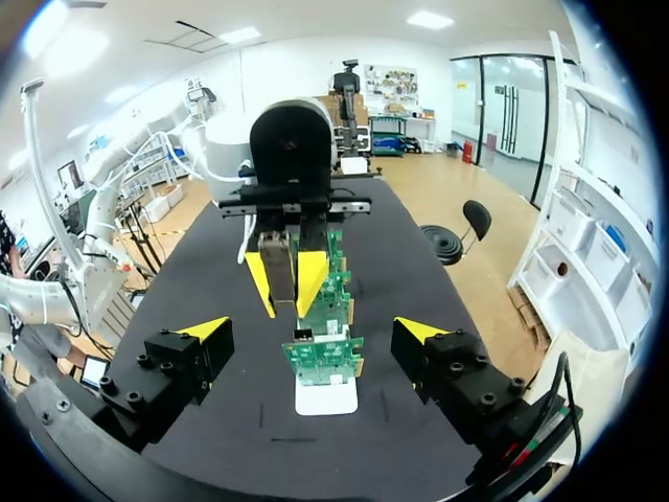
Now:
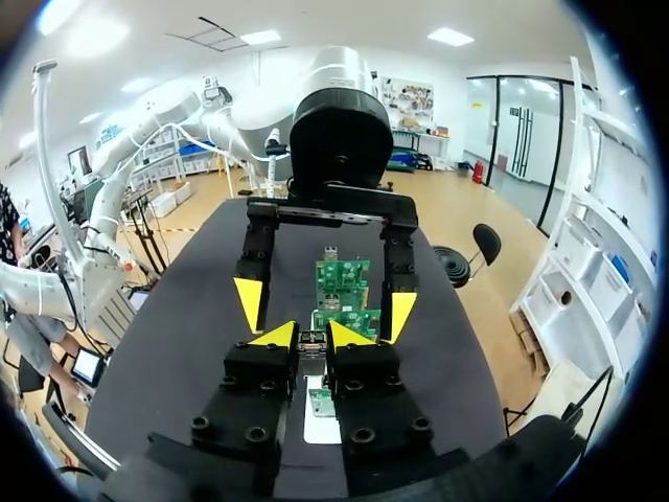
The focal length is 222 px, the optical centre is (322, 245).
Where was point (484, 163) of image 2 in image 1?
[473, 143]
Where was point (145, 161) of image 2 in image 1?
[135, 168]
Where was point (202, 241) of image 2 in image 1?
[194, 235]
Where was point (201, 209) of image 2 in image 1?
[194, 210]
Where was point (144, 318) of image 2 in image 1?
[141, 315]
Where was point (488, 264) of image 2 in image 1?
[479, 239]
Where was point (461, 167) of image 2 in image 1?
[450, 148]
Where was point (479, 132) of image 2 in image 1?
[465, 112]
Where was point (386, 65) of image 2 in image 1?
[367, 52]
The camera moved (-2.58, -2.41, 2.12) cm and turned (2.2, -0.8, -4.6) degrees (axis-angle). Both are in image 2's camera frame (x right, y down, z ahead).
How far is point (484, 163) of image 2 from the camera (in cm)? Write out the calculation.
Match in image 1: (473, 143)
Lens distortion: too large to triangulate
Estimated depth ≈ 336.3 cm
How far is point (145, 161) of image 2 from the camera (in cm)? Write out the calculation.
Match in image 1: (135, 168)
Lens distortion: too large to triangulate
Estimated depth ≈ 224.7 cm
